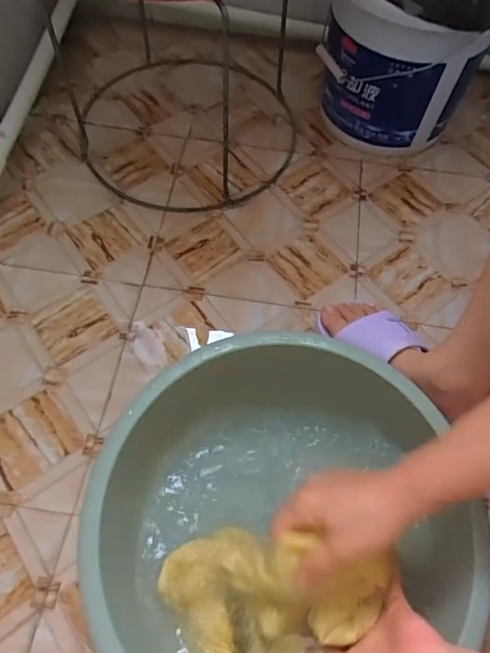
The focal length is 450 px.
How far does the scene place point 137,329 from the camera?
59.7cm

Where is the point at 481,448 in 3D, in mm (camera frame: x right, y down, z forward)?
(163, 84, 307)

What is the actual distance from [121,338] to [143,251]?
0.458 ft

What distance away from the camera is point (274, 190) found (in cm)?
70.8

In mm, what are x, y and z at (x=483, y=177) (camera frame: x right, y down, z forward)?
(399, -250, 737)

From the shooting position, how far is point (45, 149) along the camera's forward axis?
722 millimetres

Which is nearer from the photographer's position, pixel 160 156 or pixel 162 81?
pixel 160 156

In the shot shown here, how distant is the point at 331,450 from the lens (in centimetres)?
50.2

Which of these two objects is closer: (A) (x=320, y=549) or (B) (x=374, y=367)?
(A) (x=320, y=549)

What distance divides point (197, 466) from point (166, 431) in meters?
0.051

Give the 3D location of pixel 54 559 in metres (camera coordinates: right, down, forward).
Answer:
(-0.198, 0.241, 0.479)

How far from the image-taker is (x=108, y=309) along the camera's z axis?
609 millimetres

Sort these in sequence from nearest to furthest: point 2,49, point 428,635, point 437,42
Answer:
point 428,635 < point 437,42 < point 2,49

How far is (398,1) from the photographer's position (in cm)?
52.4

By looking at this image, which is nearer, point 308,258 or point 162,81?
point 308,258

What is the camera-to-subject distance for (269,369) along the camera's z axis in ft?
1.581

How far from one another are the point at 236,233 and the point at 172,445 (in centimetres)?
32.7

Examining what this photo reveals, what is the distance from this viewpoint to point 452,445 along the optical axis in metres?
0.318

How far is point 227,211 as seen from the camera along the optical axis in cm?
69.0

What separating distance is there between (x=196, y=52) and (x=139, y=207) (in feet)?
1.275

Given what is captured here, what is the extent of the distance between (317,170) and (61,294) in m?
0.438

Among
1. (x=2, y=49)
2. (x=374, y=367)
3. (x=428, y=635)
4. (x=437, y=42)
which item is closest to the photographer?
(x=428, y=635)

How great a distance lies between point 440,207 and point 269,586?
0.598 meters
